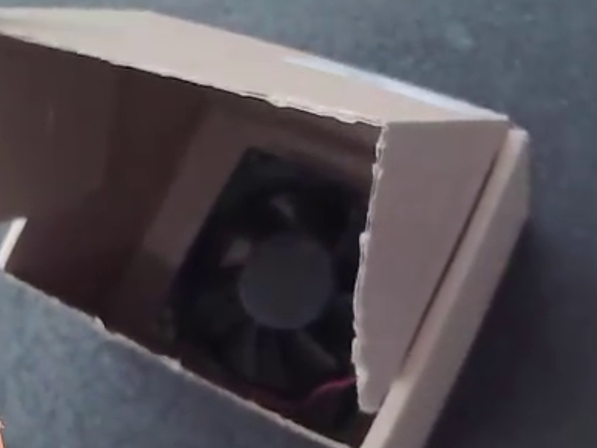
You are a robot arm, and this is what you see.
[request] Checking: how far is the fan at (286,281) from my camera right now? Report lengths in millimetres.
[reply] Its depth is about 354 millimetres.
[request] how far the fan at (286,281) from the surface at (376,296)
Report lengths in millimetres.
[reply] Roughly 118 millimetres.
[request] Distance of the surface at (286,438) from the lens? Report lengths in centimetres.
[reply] Around 36.1 centimetres.
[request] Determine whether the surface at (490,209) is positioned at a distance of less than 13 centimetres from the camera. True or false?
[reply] false
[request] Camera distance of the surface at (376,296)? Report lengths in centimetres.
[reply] The camera is 24.0 centimetres from the surface at (376,296).
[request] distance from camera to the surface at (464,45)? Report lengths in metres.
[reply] I'd estimate 0.404 metres.
